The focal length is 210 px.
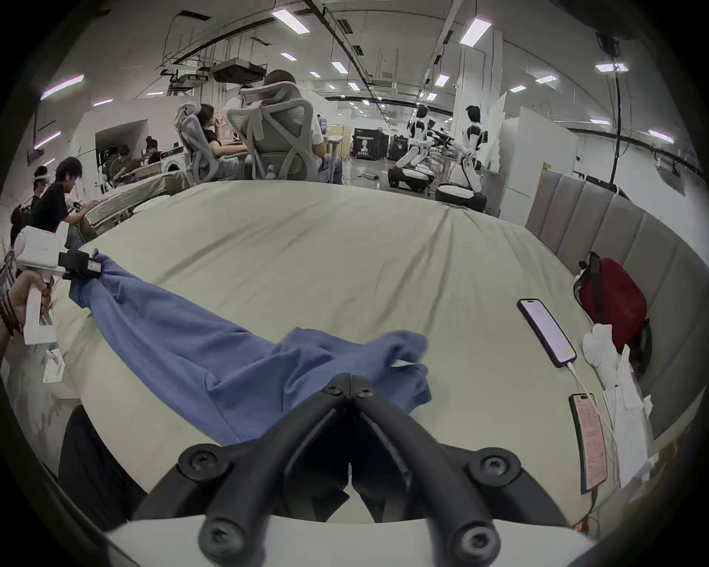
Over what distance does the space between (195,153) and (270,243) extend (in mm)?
1563

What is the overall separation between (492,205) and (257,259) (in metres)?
3.327

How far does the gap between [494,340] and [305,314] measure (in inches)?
10.95

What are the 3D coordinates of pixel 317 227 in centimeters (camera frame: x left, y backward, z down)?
(9.3, -50.4, -14.0)

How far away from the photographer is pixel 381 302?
30.9 centimetres

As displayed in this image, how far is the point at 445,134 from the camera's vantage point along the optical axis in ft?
6.421

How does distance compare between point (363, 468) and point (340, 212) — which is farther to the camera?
point (340, 212)

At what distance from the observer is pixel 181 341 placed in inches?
7.45

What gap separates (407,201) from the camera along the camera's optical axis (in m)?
0.809

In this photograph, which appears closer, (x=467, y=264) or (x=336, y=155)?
(x=467, y=264)

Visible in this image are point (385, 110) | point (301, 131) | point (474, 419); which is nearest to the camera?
point (474, 419)

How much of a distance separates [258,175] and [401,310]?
1283mm

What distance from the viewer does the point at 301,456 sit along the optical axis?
0.170ft

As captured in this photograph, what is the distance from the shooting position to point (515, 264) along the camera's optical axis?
0.471 m

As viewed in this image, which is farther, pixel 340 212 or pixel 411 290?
pixel 340 212

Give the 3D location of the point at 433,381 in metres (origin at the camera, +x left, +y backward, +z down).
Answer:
(-0.090, -0.212, 0.110)

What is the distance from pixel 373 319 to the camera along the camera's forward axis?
28.1 cm

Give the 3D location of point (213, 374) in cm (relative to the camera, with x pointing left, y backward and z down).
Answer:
(14.3, -16.9, 9.2)

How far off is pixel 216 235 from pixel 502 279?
68.5 centimetres

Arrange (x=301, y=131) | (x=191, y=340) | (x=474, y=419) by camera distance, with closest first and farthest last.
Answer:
1. (x=474, y=419)
2. (x=191, y=340)
3. (x=301, y=131)

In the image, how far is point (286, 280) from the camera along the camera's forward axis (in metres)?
0.328

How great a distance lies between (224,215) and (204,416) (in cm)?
60.3

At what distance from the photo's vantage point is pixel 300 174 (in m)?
1.124
